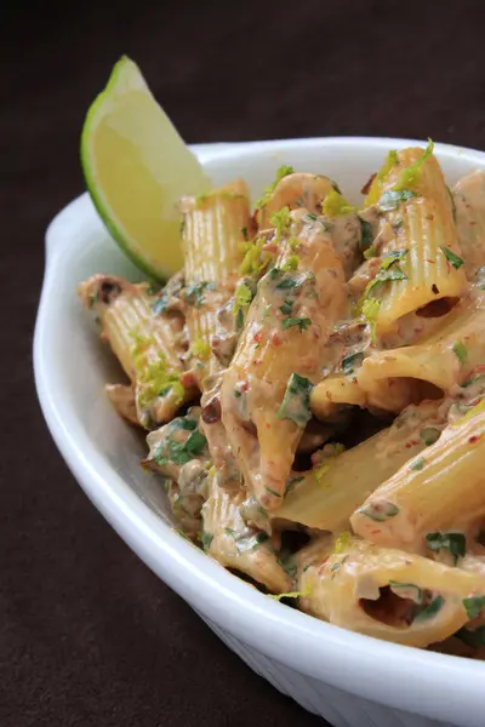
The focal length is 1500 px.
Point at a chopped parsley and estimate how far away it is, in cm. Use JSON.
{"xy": [181, 450], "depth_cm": 24.4}
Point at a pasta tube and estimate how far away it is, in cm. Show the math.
Pixel: (281, 355)
Edges: (260, 503), (313, 222)
Size in pixels = √((313 − 260)² + (503 − 222)²) = 286 px
Actual size ≈ 4.3 cm
Depth = focal length × actual size ÷ size in pixels = 1500 × 4.3 ÷ 286 = 22.6 cm
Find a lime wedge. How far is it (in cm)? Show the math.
Pixel: (137, 171)
Edges: (118, 62), (161, 278)
Size in pixels = √((161 − 118)² + (278 − 62)²) = 220 px
Actual size ≈ 4.3 cm
Depth = focal length × actual size ÷ size in pixels = 1500 × 4.3 ÷ 220 = 29.3 cm
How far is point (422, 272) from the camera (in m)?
0.23
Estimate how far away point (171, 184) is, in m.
0.30
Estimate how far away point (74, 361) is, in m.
0.27
